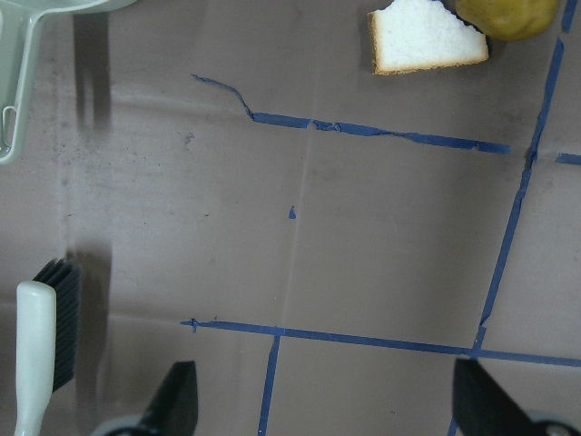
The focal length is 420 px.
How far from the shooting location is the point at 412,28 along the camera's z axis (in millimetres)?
395

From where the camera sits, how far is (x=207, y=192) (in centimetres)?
44.9

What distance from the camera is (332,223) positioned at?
459 millimetres

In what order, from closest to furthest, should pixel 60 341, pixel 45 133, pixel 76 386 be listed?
1. pixel 45 133
2. pixel 60 341
3. pixel 76 386

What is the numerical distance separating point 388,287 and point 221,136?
24.8 cm

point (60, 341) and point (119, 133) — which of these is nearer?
point (119, 133)

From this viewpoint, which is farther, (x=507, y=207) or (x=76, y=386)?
(x=76, y=386)

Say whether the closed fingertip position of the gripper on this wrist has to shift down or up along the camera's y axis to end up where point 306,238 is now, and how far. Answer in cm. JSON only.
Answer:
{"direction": "up", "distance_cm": 3.5}

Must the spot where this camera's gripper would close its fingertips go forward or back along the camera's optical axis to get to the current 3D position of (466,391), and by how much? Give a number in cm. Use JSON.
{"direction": "back", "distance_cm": 2.5}

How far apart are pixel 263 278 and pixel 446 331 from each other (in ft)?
0.73

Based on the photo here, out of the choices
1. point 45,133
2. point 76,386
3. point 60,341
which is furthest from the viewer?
point 76,386

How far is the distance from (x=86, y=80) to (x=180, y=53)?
0.321 ft

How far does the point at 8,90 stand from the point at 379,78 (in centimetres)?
33.4

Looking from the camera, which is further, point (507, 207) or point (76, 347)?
point (76, 347)

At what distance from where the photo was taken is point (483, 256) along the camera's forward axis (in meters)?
0.47

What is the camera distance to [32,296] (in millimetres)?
414

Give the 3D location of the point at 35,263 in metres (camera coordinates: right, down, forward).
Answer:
(-0.286, 0.051, 0.469)

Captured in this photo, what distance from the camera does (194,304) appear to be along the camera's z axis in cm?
48.3

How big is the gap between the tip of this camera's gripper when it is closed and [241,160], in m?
0.31

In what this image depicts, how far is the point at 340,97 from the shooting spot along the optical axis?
1.395 feet

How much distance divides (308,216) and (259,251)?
0.07 m

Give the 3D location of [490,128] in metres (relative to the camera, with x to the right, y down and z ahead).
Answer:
(0.204, -0.092, 0.434)

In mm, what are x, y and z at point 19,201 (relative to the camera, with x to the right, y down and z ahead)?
(-292, -18, 450)

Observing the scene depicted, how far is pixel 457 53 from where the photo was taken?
39.9 centimetres

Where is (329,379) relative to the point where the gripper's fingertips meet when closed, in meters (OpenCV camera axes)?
(0.033, 0.137, 0.350)

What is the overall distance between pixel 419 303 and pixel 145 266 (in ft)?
1.03

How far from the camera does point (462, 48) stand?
0.40 meters
